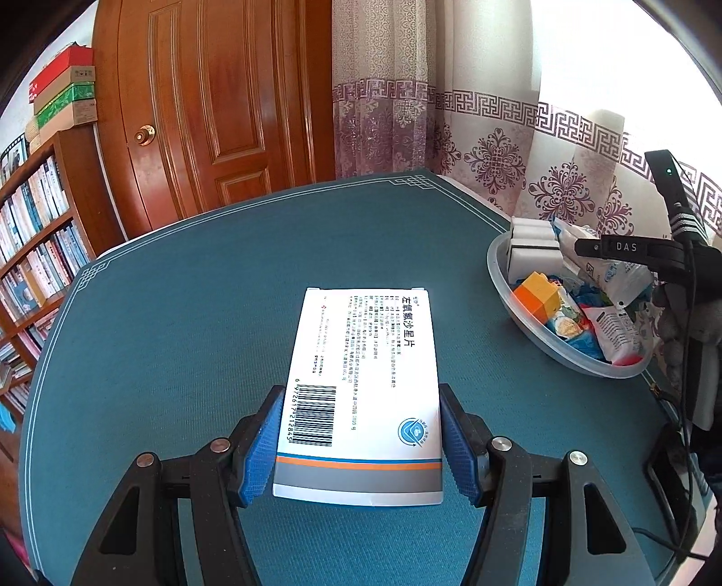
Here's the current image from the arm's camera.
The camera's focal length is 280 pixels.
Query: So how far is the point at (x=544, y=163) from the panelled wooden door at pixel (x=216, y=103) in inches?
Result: 36.1 in
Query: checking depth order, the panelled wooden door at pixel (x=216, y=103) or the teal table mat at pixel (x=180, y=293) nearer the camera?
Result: the teal table mat
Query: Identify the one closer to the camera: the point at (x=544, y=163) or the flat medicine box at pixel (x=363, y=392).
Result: the flat medicine box at pixel (x=363, y=392)
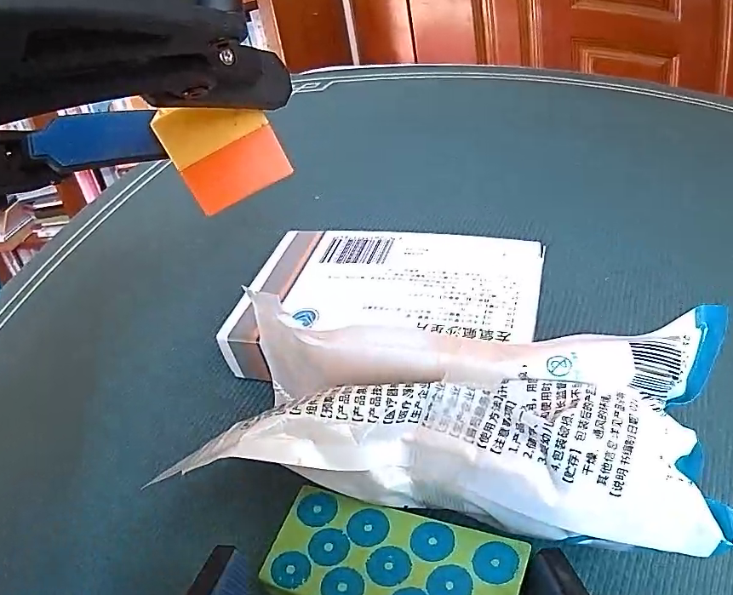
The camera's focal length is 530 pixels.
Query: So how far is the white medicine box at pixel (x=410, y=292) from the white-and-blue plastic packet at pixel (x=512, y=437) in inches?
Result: 3.1 in
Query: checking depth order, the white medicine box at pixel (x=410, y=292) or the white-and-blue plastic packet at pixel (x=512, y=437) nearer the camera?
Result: the white-and-blue plastic packet
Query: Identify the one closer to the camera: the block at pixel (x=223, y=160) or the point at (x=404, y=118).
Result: the block at pixel (x=223, y=160)
